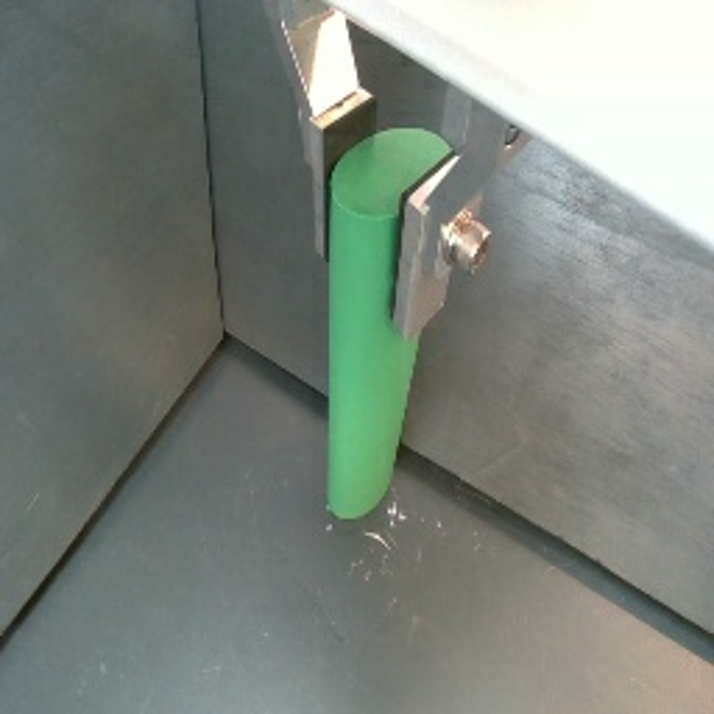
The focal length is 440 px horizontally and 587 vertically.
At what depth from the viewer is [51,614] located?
0.207 metres

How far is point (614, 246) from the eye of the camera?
213mm

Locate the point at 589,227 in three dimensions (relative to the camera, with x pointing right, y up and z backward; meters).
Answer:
(0.120, 0.050, -0.216)

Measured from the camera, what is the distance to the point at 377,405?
7.19 inches

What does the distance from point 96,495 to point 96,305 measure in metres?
0.075

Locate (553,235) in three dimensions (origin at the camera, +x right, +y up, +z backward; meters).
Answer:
(0.104, 0.048, -0.221)

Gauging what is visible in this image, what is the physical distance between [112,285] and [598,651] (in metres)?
0.286

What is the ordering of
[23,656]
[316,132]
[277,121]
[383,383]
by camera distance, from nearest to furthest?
[316,132] < [383,383] < [23,656] < [277,121]

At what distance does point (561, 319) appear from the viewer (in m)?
0.220

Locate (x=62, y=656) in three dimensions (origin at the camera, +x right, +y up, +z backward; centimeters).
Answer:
(-13.2, -10.3, -19.9)

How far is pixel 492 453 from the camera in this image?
0.757ft

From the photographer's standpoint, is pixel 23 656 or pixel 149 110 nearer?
pixel 23 656

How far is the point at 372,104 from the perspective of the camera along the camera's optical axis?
0.143 metres

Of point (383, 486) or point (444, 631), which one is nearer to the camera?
point (444, 631)

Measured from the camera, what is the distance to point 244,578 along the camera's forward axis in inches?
8.63

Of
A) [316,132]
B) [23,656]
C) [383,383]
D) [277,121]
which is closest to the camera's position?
[316,132]

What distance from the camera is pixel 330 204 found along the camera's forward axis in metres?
0.136

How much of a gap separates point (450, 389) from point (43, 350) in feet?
0.685

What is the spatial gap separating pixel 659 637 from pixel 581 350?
112mm

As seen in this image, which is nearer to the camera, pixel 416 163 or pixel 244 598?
pixel 416 163

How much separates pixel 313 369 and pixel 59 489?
0.139 metres

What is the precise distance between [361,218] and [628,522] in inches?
7.17

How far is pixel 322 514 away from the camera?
237 millimetres
